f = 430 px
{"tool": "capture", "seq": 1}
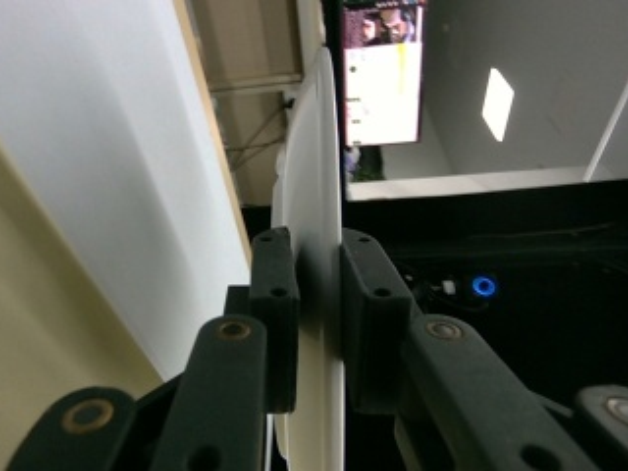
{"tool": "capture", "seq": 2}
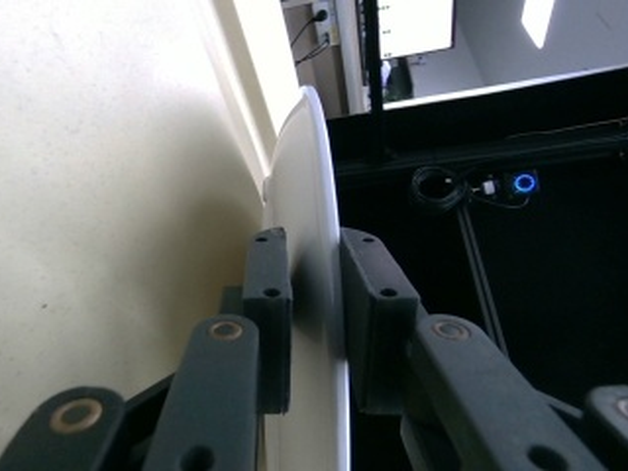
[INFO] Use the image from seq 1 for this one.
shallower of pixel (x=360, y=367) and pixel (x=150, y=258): Pixel (x=360, y=367)
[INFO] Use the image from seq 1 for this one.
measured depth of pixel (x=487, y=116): 3528 millimetres
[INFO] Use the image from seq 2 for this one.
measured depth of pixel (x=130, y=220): 129 millimetres
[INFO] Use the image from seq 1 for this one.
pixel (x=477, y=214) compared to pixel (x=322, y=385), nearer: Pixel (x=322, y=385)
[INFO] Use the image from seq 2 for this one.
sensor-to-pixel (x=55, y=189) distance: 97 millimetres
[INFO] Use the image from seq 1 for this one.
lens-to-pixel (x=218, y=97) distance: 1470 millimetres
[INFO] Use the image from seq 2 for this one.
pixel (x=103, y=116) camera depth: 120 millimetres
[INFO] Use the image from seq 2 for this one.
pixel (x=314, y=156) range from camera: 118 millimetres
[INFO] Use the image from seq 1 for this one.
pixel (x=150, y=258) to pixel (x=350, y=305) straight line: 208 millimetres
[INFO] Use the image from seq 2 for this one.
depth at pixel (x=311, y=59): 1580 millimetres
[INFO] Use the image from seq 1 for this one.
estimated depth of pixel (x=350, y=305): 84 millimetres
